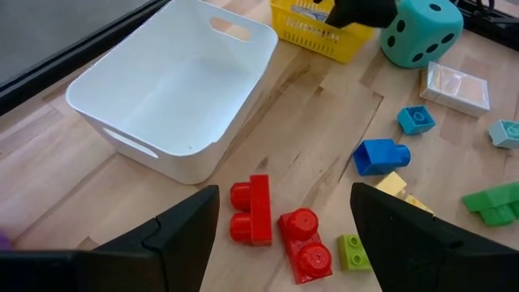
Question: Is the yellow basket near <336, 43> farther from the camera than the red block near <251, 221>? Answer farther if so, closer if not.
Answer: farther

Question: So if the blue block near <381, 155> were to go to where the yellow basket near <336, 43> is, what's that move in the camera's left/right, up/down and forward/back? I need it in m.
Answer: left by 0.026 m, up by 0.160 m, forward by 0.087 m

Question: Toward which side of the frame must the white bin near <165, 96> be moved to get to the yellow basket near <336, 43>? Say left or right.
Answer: right

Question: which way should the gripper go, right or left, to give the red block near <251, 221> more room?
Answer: right

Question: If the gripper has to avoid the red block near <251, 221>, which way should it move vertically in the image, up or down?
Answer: up

